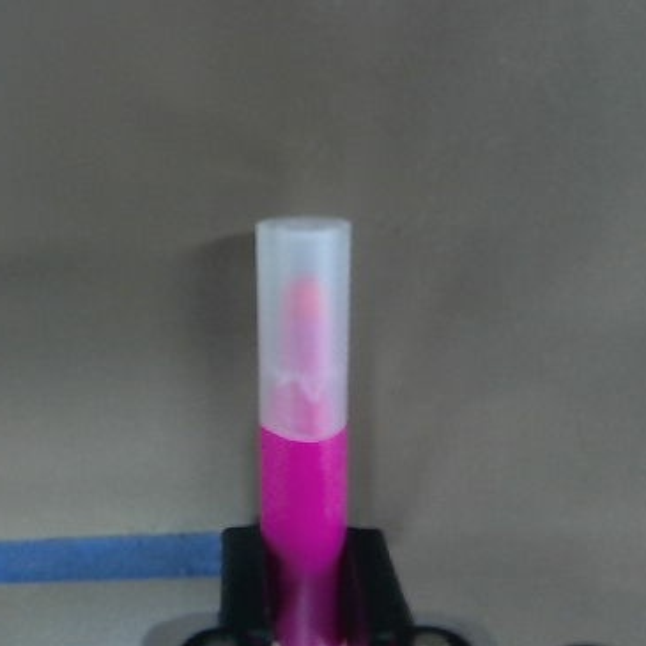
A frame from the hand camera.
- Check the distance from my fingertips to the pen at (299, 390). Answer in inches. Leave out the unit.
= 1.8
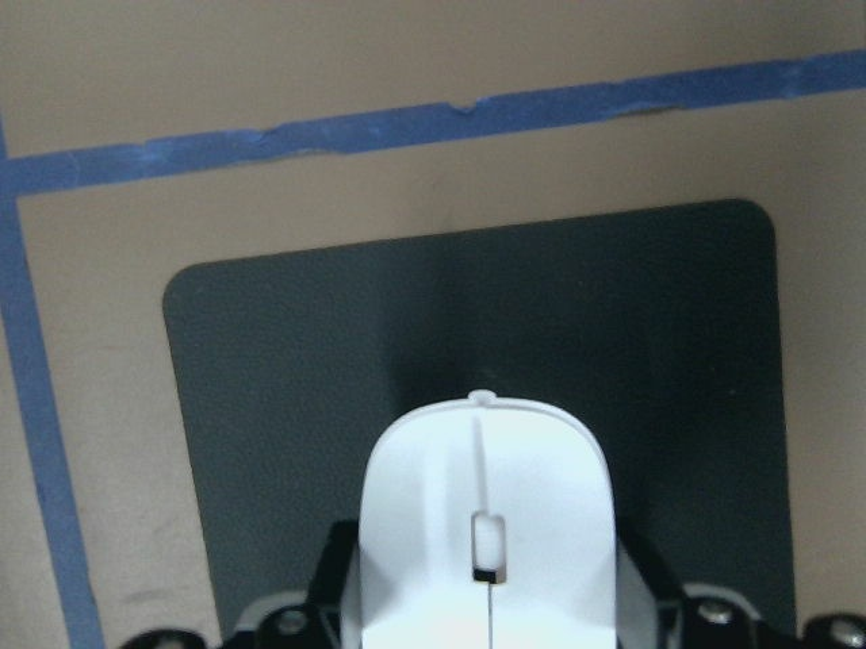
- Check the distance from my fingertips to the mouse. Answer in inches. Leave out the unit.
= 1.1
